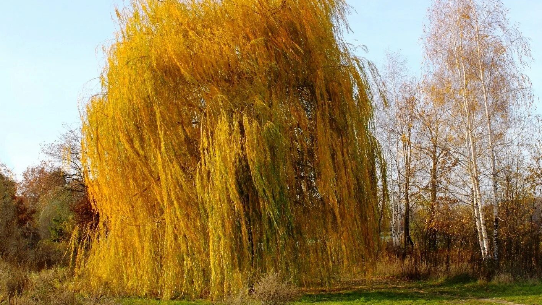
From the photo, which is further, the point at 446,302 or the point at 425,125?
the point at 425,125

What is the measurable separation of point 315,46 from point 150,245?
5.72 m

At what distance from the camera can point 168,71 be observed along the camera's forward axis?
10.1 meters

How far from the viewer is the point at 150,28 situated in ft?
35.5

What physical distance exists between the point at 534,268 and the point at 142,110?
11.3 meters

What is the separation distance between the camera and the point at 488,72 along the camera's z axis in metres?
15.2

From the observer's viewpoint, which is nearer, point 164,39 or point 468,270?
point 164,39

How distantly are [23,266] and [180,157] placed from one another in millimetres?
6184

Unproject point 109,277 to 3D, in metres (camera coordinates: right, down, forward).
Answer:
(-3.53, 2.72, 10.35)

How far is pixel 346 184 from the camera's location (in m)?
10.5

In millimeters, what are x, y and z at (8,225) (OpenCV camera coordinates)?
(-10736, 2969, 19282)

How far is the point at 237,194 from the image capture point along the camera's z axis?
9.31 metres

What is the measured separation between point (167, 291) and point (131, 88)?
4250 mm

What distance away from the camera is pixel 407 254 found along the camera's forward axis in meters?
16.0

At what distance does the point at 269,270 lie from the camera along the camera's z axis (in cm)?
945

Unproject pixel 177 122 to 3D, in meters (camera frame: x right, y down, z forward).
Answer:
(-2.01, -0.65, 10.07)

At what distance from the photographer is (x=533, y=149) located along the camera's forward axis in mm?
19098

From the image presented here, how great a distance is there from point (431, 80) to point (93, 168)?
11.6 metres

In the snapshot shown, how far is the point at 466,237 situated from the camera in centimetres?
1690

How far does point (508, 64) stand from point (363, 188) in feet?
25.5

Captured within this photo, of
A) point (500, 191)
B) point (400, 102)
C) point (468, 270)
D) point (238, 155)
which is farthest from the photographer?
point (400, 102)

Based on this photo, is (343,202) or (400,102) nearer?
(343,202)

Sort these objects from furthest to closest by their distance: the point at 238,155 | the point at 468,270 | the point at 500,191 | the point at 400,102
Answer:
1. the point at 400,102
2. the point at 500,191
3. the point at 468,270
4. the point at 238,155
